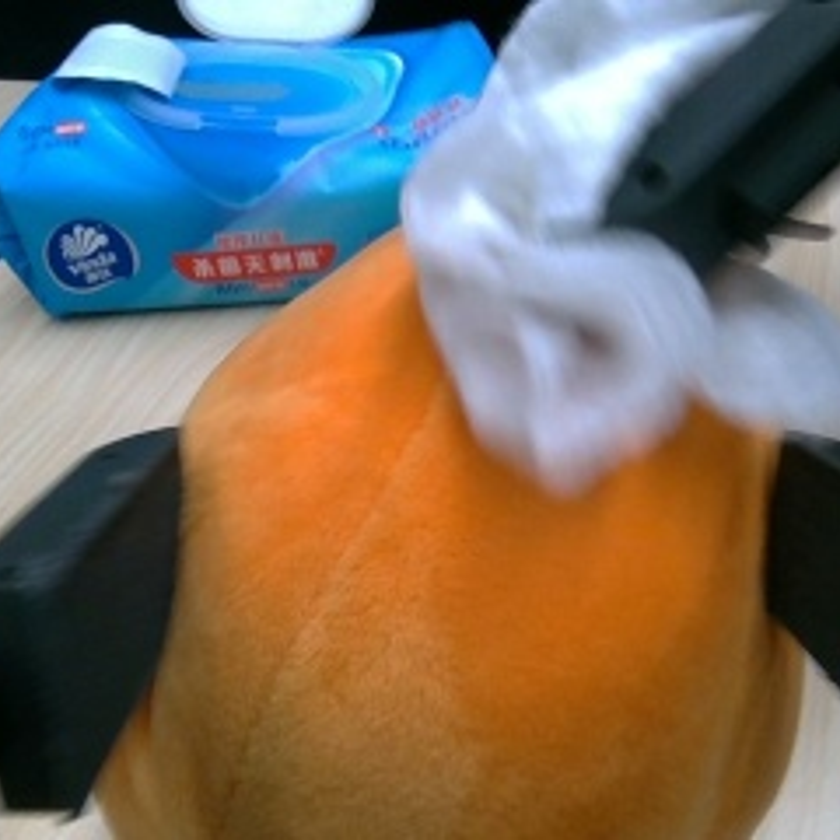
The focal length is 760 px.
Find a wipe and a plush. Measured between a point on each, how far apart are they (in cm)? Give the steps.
Wipe: at (586, 337), depth ~ 8.1 cm
Plush: at (477, 656), depth ~ 8.8 cm
Difference across the image ~ 3.8 cm
Depth difference = 8.8 - 8.1 = 0.7 cm
Straight-line distance = sqrt(difference across the image**2 + depth difference**2) = sqrt(3.8**2 + 0.7**2) = 3.9 cm
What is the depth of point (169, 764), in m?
0.081
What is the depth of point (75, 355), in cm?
29.4
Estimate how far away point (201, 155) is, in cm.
26.8
